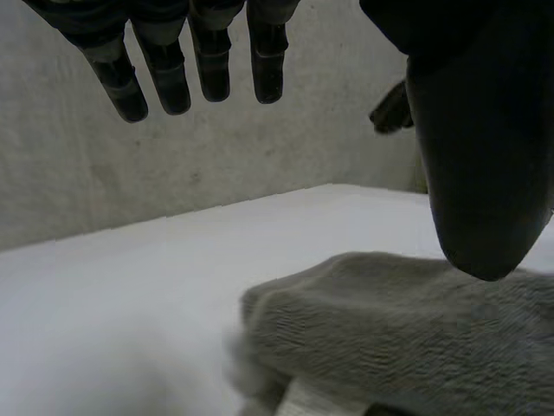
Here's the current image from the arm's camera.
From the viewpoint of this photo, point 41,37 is 53.4 centimeters away.
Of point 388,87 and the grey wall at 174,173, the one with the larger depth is point 388,87.
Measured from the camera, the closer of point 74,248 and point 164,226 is point 74,248.
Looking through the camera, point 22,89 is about 52.9 centimeters away.
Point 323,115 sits 95.1 centimeters from the camera.
